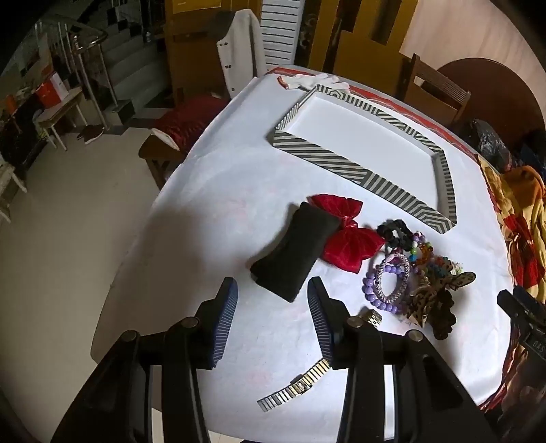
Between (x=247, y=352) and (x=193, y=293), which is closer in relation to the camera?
(x=247, y=352)

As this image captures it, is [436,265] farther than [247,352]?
Yes

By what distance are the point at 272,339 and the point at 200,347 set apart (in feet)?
0.47

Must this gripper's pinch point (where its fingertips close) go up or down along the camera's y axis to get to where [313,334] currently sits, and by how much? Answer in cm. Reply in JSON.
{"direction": "down", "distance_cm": 7.6}

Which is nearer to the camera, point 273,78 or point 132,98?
point 273,78

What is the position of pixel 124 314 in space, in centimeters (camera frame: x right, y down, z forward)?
(-17.2, 9.9, 18.1)

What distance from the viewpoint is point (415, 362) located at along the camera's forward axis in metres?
0.05

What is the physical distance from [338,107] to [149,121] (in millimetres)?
1781

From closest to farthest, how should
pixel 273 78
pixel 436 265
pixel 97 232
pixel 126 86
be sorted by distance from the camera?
pixel 436 265 < pixel 273 78 < pixel 97 232 < pixel 126 86

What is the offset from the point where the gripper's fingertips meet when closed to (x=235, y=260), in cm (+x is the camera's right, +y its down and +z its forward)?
(-4.1, 0.0, 9.6)

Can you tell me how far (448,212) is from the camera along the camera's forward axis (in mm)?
282

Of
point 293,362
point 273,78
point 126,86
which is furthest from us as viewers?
point 126,86

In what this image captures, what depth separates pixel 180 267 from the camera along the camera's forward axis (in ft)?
0.71

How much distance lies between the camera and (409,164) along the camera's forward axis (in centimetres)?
33.8

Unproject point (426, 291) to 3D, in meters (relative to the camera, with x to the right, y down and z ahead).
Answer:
(0.195, 0.080, 0.208)

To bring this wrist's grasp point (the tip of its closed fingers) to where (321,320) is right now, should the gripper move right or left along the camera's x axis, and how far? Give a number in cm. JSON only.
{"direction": "right", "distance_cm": 2.2}

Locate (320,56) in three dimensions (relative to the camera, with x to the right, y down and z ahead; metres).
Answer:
(0.238, -0.879, 0.783)

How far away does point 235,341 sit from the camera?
18.8cm

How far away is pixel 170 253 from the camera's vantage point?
22.1 cm

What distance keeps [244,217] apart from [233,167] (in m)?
0.08

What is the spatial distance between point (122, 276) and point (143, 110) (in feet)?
7.01

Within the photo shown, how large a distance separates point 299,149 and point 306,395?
31.7cm

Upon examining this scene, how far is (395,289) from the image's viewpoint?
0.746 ft

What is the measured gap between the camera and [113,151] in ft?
4.17

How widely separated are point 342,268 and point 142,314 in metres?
0.23

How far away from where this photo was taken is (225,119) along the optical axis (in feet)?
1.12

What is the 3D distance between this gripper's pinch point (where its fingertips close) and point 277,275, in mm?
73
